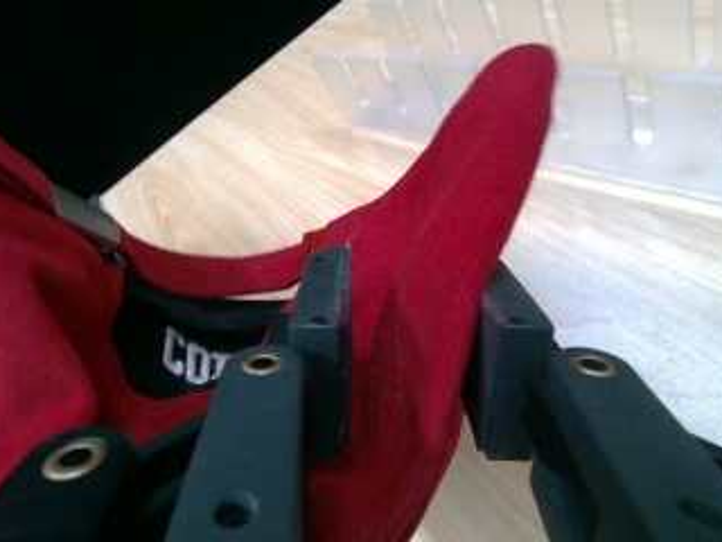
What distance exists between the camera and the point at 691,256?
21.8 centimetres

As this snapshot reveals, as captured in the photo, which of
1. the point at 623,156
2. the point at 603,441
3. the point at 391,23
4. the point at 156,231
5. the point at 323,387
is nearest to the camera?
the point at 603,441

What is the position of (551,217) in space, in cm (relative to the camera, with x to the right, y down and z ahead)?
(10.2, -2.8, 26.2)

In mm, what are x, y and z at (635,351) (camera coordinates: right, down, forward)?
(115, 34, 204)

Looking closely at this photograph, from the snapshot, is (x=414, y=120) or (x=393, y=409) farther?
(x=414, y=120)

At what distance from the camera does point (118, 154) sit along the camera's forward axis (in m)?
0.846

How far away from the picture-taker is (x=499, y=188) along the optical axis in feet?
0.290

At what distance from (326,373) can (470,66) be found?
241 mm

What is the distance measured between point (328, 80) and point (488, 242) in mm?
315

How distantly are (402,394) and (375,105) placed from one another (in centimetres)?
30.5

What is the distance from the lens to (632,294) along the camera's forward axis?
219 millimetres

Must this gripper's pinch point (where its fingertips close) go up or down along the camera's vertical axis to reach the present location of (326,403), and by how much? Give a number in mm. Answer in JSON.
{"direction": "down", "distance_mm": 17}

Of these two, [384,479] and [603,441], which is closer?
[603,441]

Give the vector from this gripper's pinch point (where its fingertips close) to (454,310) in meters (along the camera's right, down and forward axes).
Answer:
(0.008, 0.003, -0.026)

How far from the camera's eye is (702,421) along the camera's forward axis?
179 millimetres

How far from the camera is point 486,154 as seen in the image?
9.1 cm

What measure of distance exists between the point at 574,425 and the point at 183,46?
90.4 cm

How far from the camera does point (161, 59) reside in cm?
80.2

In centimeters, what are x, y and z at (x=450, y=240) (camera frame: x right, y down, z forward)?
(1.6, -0.5, 8.8)

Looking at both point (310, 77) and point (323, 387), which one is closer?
point (323, 387)

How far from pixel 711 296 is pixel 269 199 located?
294mm

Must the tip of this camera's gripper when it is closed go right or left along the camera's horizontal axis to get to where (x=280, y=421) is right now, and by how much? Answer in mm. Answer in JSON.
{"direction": "left", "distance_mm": 17}

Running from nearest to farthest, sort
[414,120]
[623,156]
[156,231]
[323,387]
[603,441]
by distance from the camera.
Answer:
1. [603,441]
2. [323,387]
3. [623,156]
4. [414,120]
5. [156,231]

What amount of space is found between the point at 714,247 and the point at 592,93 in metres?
0.088

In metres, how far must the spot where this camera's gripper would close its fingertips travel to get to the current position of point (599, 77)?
0.170

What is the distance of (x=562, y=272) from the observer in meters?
0.240

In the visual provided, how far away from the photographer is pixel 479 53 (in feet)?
1.083
